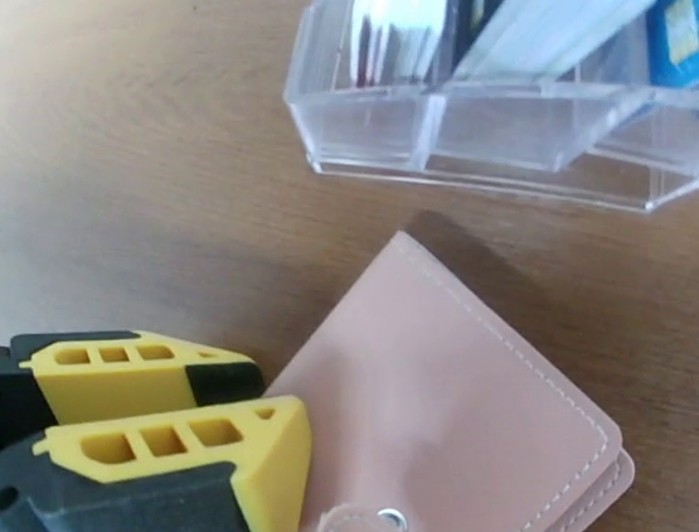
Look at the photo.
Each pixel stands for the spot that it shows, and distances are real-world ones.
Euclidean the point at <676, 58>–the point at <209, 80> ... 149 millimeters
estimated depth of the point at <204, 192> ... 166 millimeters
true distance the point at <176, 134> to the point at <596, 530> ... 177 millimeters
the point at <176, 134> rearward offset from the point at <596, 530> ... 65 millimeters
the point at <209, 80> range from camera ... 172 millimeters
